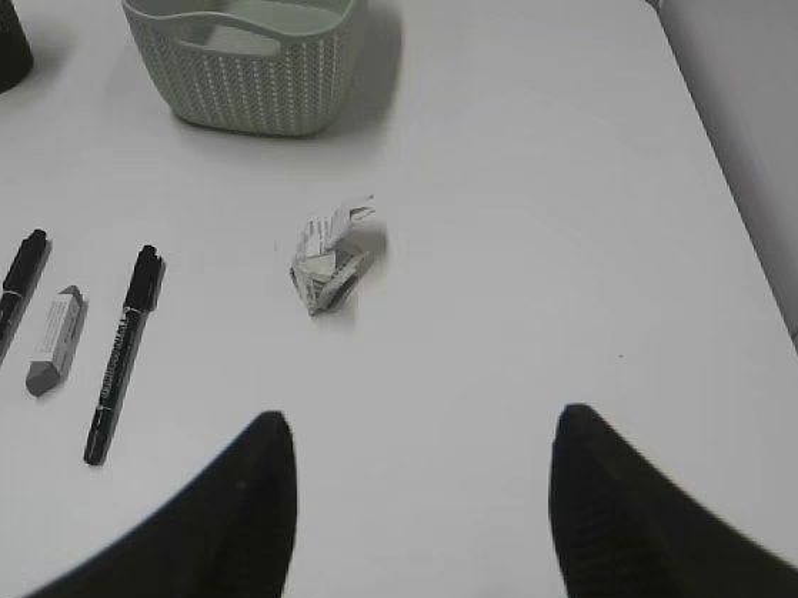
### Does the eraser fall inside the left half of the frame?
yes

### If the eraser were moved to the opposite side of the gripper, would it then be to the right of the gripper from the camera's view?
yes

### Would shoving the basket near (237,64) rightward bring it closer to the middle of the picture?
yes

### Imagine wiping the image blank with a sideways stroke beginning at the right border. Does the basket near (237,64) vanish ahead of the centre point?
no

